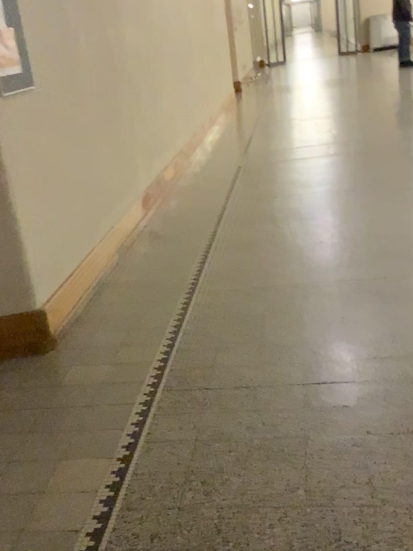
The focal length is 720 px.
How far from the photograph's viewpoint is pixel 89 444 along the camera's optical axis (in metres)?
2.69

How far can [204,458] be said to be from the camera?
8.25 feet

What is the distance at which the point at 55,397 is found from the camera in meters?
3.10

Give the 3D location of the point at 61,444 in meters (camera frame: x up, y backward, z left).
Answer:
(-0.65, -2.71, 0.55)

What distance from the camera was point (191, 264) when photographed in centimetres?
458

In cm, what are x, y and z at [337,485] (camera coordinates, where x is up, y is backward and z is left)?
(-66, -227, -41)

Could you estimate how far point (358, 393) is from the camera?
280 centimetres

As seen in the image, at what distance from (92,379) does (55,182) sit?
4.52 feet

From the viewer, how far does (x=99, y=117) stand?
197 inches

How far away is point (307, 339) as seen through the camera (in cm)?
333

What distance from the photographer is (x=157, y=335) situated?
11.8ft

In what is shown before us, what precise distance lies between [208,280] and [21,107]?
56.2 inches

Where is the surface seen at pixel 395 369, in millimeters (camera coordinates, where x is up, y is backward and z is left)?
(-382, -2945, -766)

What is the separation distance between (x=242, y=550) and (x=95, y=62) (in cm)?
382

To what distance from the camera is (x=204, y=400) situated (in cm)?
291
